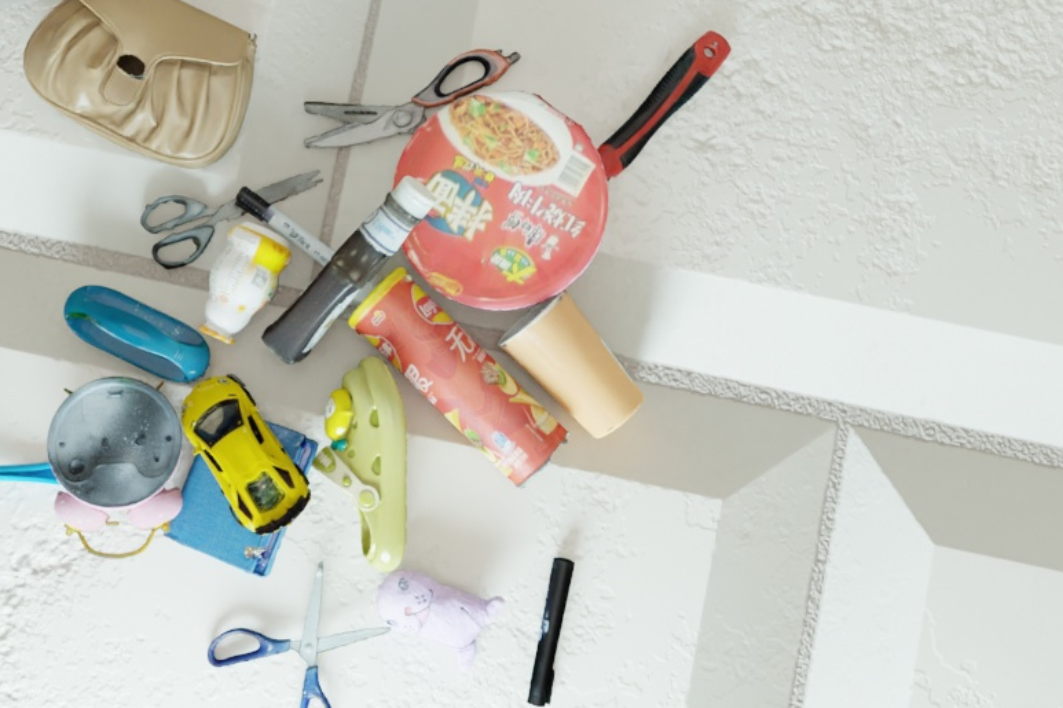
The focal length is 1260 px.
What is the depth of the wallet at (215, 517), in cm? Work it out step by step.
Edge pixels: (271, 423), (218, 560)
Actual size across the line of sight ≈ 13.3 cm
Apparent size = √((271 - 218)² + (560 - 423)²) = 147 px
Distance from the camera = focal length · actual size / apparent size = 1260 · 13.3 / 147 = 114.0 cm
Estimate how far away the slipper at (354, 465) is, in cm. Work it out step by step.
Edge pixels: (374, 357), (374, 568)
Actual size across the line of sight ≈ 18.7 cm
Apparent size = 568 - 357 = 211 px
Distance from the camera = focal length · actual size / apparent size = 1260 · 18.7 / 211 = 111.7 cm
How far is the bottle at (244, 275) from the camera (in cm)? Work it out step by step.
Edge pixels: (265, 227), (214, 338)
Actual size across the line of sight ≈ 11.2 cm
Apparent size = √((265 - 214)² + (338 - 227)²) = 122 px
Distance from the camera = focal length · actual size / apparent size = 1260 · 11.2 / 122 = 115.7 cm
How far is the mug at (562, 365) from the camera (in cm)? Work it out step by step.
Edge pixels: (526, 312), (631, 418)
Actual size across the line of sight ≈ 13.4 cm
Apparent size = √((631 - 526)² + (418 - 312)²) = 149 px
Distance from the camera = focal length · actual size / apparent size = 1260 · 13.4 / 149 = 113.3 cm
